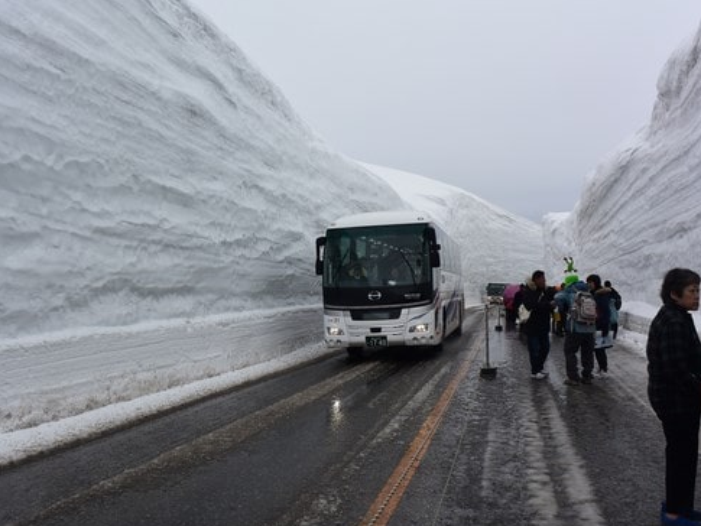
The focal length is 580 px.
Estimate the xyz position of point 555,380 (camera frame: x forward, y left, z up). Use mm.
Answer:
(9648, -3409, -1958)

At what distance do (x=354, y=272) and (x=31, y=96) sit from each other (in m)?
6.83

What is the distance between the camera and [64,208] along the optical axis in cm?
914

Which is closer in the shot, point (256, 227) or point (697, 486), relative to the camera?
point (697, 486)

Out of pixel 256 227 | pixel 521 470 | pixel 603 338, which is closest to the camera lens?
pixel 521 470

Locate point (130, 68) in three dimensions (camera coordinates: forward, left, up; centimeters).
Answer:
(1312, 494, 437)

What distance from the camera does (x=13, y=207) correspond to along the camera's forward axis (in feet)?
26.7

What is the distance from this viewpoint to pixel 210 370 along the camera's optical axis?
36.3 ft

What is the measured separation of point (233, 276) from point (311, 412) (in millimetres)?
6843

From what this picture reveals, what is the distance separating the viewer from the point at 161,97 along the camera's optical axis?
13.8 m

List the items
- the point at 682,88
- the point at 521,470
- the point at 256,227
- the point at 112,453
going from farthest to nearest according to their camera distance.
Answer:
the point at 682,88 → the point at 256,227 → the point at 112,453 → the point at 521,470

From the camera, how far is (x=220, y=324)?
1160 centimetres

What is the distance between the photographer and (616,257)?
27285mm

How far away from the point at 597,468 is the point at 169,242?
904cm

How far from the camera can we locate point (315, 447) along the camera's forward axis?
5794mm

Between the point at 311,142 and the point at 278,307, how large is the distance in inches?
463

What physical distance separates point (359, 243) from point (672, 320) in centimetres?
931

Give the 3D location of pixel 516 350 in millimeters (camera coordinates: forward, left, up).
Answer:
(14295, -4088, -2153)

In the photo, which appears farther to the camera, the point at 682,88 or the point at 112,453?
the point at 682,88

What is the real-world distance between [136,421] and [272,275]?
852 cm

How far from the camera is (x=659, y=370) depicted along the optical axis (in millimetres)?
3734

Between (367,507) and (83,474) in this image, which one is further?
(83,474)

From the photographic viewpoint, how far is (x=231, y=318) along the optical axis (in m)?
12.1
